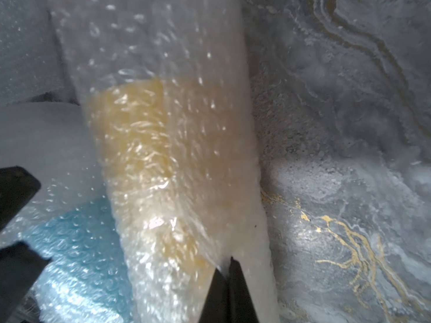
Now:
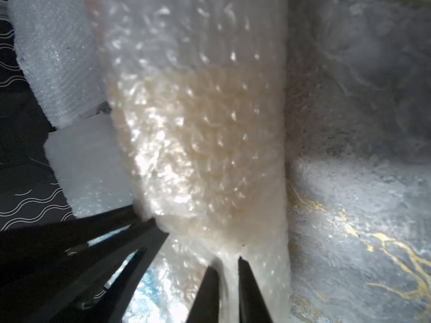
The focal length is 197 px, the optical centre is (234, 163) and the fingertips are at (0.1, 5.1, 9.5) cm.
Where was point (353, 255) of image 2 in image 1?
[305, 238]
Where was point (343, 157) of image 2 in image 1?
[298, 154]
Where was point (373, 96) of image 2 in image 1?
[320, 106]
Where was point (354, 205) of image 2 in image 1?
[306, 194]
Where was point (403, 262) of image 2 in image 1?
[341, 237]
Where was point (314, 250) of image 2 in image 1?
[274, 239]
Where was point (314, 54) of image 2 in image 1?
[278, 70]
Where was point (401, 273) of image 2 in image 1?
[340, 247]
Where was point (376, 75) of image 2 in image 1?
[322, 91]
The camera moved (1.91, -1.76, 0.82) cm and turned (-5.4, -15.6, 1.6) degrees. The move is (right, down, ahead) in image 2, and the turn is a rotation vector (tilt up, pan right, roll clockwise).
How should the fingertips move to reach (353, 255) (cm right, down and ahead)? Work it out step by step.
In image 1: (305, 238)
Lens distortion: small
Without the rotation = (305, 238) rotated by (5.4, 15.6, -1.6) degrees = (372, 224)
Shift in y = 224 - 255 = -31 px
Pixels from centre = 224 - 163 = 61 px
Depth = (focal length · move down - pixels from centre · move ahead) / shift = (197 · (-1.76) - 61 · 0.82) / (-31) = (-346.72 - 50.02) / (-31) = -396.74 / (-31) = 12.8 cm
Right of the camera ≈ 7.8 cm
Down from the camera ≈ 5.6 cm
Offset = (right, down, depth) - fingertips = (7.8, 5.6, 12.8) - (0.1, 5.1, 9.5) = (7.7, 0.5, 3.3) cm
Between the fingers? no
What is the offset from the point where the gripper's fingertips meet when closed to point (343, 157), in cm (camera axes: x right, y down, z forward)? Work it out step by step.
In image 1: (298, 154)
Lens distortion: small
Without the rotation = (298, 154) rotated by (5.4, 15.6, -1.6) degrees = (365, 130)
Shift in y = 130 - 157 = -27 px
Pixels from centre = 130 - 163 = -33 px
Depth = (focal length · move down - pixels from centre · move ahead) / shift = (197 · (-1.76) - (-33) · 0.82) / (-27) = (-346.72 - (-27.06)) / (-27) = -319.66 / (-27) = 11.8 cm
Right of the camera = (x - centre x) · depth / focal length = (343 - 234) · 11.8 / 197 = 6.5 cm
Down from the camera = (y - centre y) · depth / focal length = (157 - 163) · 11.8 / 197 = -0.4 cm
Offset = (right, down, depth) - fingertips = (6.5, -0.4, 11.8) - (0.1, 5.1, 9.5) = (6.4, -5.5, 2.3) cm
Between the fingers? no
